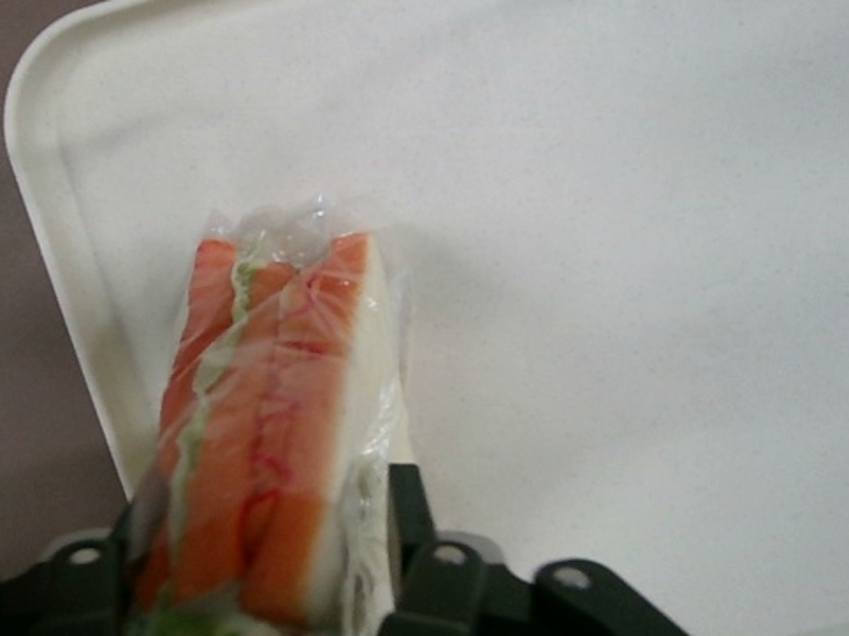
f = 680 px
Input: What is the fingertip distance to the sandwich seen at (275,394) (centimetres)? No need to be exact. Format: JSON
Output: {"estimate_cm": 3}
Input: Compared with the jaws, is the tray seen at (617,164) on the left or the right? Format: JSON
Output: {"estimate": "right"}
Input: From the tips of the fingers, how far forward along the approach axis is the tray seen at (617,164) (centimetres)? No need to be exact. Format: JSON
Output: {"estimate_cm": 5}
